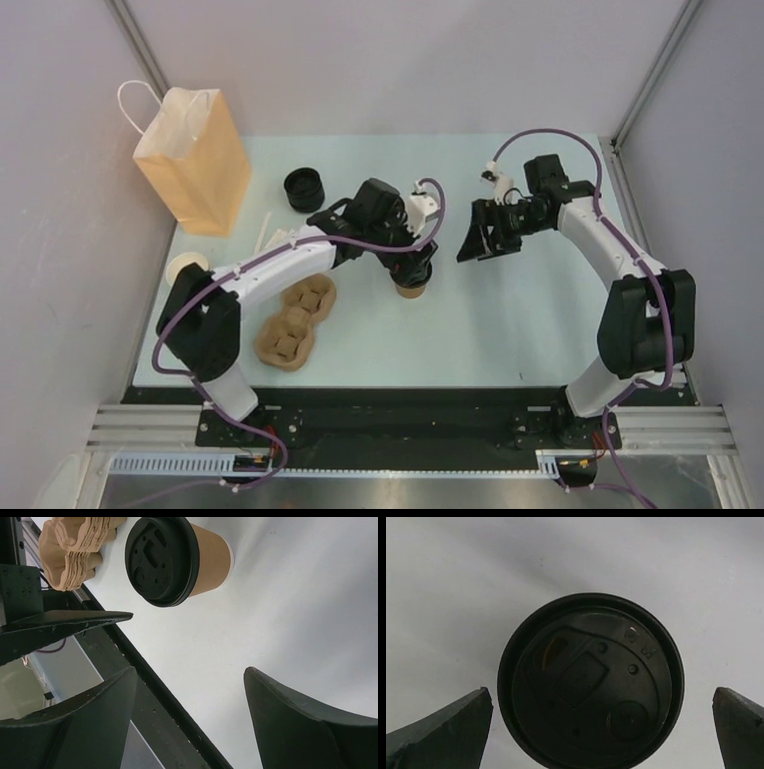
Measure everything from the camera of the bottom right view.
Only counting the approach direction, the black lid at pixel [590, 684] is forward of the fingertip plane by 1.5 cm.
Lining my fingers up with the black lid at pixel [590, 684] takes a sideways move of 0.5 cm to the left.
